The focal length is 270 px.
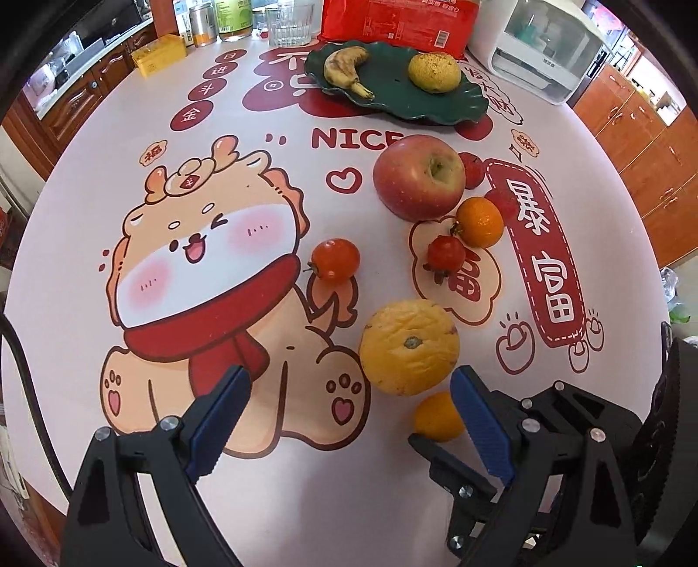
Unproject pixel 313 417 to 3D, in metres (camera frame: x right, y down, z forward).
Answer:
(-0.020, 0.072, 0.146)

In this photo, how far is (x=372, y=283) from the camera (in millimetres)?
175

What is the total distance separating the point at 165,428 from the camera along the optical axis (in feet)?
0.21

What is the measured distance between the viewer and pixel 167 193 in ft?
0.60

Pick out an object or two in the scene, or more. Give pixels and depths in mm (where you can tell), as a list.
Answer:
- banana (346,65): 211 mm
- yellow fruit (433,72): 218 mm
- white appliance (545,52)
- green plate (458,114): 232 mm
- yellow box (159,54)
- wrinkled yellow citrus (408,346): 117 mm

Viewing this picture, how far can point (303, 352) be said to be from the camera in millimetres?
157

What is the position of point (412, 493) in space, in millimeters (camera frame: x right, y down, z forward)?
(43, 129, 136)

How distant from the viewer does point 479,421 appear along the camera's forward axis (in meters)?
0.08

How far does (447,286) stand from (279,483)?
0.567ft

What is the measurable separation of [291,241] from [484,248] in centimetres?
14.2

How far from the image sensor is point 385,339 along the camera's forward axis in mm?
119

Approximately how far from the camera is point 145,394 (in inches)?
5.33

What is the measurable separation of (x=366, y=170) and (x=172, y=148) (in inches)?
7.85

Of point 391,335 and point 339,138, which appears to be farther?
point 339,138

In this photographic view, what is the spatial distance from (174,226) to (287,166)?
10.4cm

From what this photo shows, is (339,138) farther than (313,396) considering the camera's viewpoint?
Yes

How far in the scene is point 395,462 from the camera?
0.14m

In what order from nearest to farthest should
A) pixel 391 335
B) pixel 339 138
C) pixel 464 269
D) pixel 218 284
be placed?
pixel 391 335 < pixel 218 284 < pixel 464 269 < pixel 339 138
